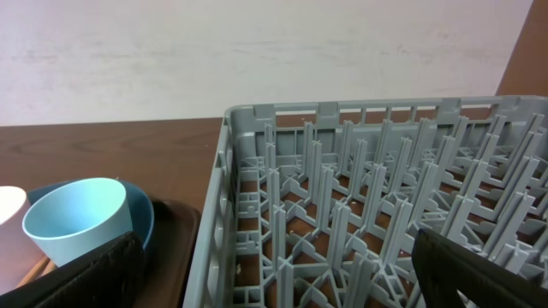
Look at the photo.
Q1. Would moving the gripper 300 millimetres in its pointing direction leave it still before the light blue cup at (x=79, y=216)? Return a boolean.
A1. False

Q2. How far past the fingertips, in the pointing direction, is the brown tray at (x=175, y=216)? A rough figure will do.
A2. About 21 centimetres along the axis.

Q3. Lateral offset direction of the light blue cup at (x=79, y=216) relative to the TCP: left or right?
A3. Going by the photo, left.

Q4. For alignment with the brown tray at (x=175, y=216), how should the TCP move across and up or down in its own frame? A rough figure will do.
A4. The in-plane displacement from the gripper axis to the brown tray at (x=175, y=216) amounts to 12 centimetres left and 14 centimetres down.

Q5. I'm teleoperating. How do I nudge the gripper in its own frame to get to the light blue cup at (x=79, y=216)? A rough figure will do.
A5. The gripper should go 19 centimetres left, 10 centimetres down and 15 centimetres forward.

